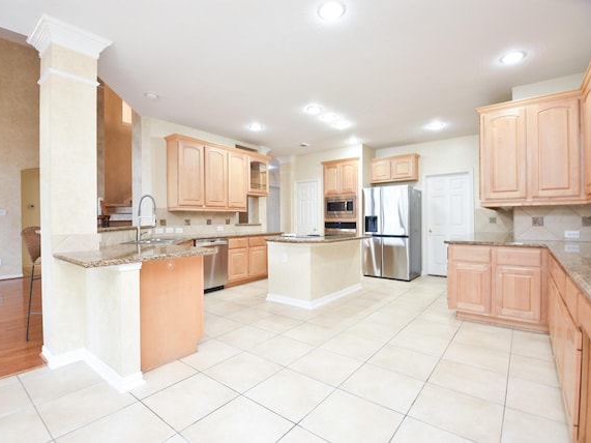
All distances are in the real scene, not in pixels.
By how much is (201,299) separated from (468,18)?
3019 millimetres

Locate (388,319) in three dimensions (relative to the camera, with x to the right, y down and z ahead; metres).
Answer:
(1.01, 1.06, 3.19)

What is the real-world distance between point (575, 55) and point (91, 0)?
13.0 ft

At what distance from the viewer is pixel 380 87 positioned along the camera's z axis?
336 cm

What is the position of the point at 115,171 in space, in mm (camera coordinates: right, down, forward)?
(-4755, -1324, 7646)

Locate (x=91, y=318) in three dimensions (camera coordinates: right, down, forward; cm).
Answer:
(-155, 74, 220)

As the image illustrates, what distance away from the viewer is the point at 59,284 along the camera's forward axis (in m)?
2.18

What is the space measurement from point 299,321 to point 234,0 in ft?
9.37

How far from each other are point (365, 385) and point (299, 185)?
522 centimetres

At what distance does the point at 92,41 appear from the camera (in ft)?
7.55

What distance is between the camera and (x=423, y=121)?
178 inches

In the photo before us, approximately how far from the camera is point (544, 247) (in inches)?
107

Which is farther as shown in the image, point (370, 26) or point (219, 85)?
point (219, 85)

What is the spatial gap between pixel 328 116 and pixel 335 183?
2.02 meters

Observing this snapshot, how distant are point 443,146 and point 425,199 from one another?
103 centimetres

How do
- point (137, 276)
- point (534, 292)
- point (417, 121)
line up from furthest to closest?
1. point (417, 121)
2. point (534, 292)
3. point (137, 276)

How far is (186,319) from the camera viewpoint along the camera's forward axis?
7.68 feet

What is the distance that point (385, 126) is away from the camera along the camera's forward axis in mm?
4790

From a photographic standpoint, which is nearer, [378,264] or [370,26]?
[370,26]

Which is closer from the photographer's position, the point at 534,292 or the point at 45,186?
the point at 45,186

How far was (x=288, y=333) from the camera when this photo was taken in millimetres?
2792

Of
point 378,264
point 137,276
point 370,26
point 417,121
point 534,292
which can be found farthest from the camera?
point 378,264

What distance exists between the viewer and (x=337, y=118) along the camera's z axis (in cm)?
440
